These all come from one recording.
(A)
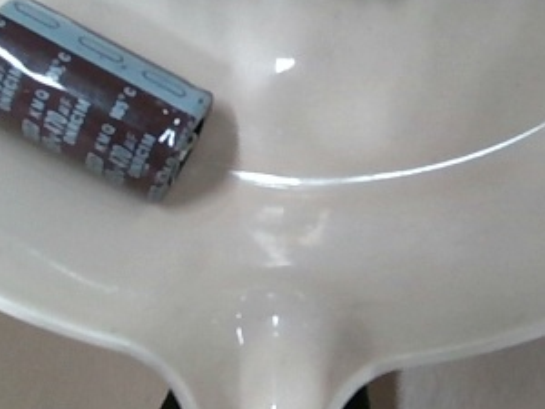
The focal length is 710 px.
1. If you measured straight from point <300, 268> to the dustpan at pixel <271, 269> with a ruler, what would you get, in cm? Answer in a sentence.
The distance is about 0.7 cm.
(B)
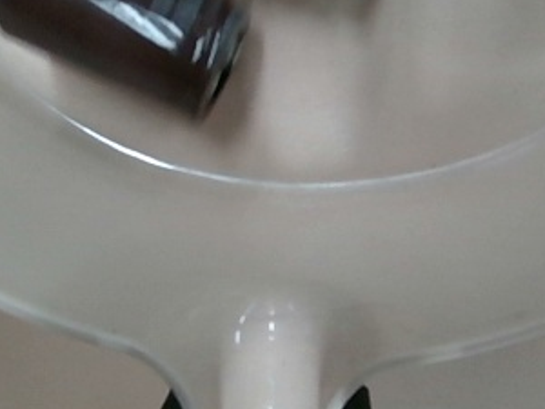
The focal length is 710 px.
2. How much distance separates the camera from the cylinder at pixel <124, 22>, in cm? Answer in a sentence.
That's 17.6 cm.
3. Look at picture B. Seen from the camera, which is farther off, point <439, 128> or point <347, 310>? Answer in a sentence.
Point <439, 128> is further away.
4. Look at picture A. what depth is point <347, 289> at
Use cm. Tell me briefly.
Estimated at 16.1 cm.
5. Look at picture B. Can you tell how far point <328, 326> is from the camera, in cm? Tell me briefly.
15.5 cm or so.
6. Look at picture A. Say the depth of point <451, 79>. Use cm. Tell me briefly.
17.8 cm from the camera.
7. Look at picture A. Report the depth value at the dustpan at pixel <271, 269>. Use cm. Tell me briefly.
Approximately 16.9 cm.
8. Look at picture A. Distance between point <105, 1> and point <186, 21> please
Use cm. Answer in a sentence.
I'd say 2.2 cm.
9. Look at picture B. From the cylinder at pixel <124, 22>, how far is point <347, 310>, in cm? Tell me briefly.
8.9 cm or so.
